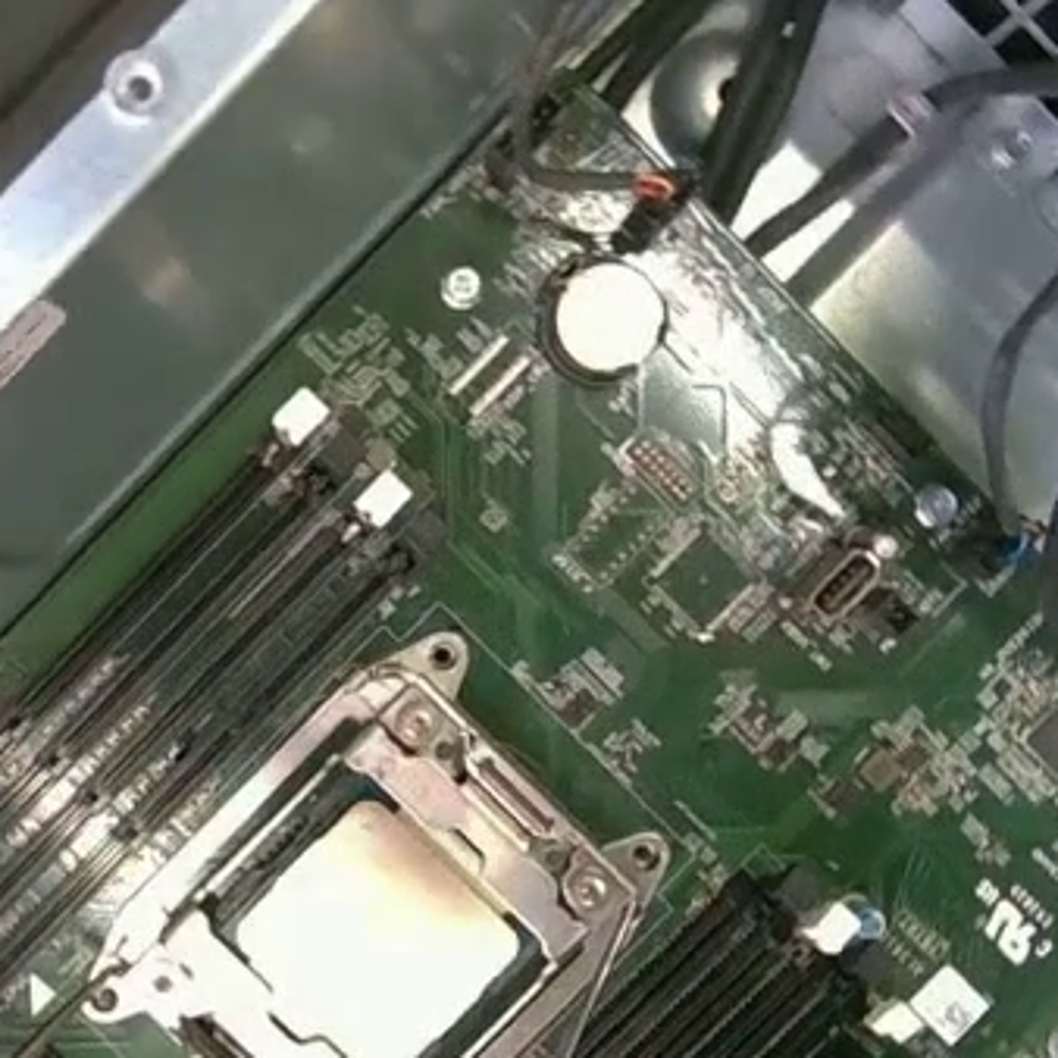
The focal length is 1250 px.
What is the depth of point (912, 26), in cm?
25.1
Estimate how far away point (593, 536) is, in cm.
24.1
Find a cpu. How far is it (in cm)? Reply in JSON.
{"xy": [361, 937], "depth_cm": 23.7}
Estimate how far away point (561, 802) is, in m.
0.245
